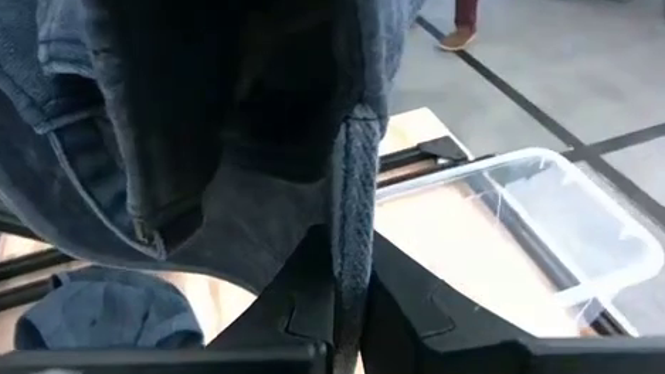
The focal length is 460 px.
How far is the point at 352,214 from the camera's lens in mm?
80

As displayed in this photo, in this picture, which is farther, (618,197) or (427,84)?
(427,84)

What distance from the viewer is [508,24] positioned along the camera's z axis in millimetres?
2985

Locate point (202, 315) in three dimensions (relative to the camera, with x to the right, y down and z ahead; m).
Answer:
(-0.170, 0.166, 0.595)

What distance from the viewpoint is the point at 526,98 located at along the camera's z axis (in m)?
2.389

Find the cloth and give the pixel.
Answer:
(68, 77)

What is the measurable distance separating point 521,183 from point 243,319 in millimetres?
621

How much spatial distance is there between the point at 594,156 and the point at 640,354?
230.1cm

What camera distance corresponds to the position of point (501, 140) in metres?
2.146

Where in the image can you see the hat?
(350, 223)

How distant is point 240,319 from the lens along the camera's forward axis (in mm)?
64

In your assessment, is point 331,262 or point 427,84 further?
point 427,84

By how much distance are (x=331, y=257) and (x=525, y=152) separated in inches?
21.56

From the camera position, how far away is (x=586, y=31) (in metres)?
2.872

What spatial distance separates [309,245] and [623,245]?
1.642 ft

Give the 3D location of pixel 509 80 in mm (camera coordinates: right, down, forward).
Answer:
(952, -579, 2519)

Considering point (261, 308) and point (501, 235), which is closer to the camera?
point (261, 308)

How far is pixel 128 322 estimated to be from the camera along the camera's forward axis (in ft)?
1.781

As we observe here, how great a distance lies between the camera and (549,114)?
228.3 centimetres
